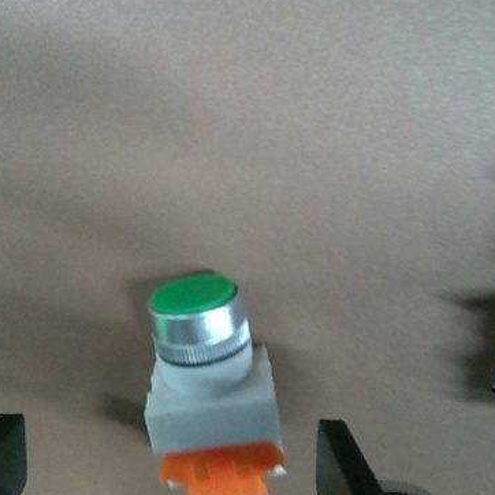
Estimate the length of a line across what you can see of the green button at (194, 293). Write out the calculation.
Actual size ≈ 2.3 cm
Endpoints: (151, 300), (235, 288)
Size in the image = √((235 - 151)² + (300 - 288)²) = 85 px
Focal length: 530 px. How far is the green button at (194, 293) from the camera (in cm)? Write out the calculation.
Distance from the camera = focal length · actual size / size in the image = 530 · 2.3 / 85 = 14.3 cm
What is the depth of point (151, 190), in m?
0.151
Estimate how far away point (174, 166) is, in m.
0.149
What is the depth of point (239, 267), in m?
0.158
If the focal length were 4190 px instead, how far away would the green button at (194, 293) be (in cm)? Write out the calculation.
Distance from the camera = focal length · actual size / size in the image = 4190 · 2.3 / 85 = 113.4 cm
